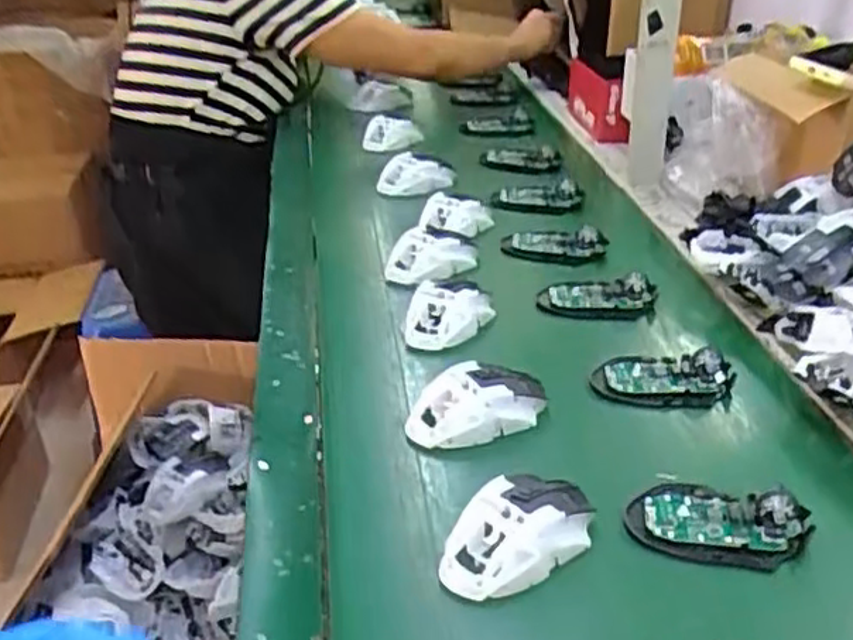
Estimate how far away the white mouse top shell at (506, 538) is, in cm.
55.0
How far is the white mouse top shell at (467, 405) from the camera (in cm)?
67.2
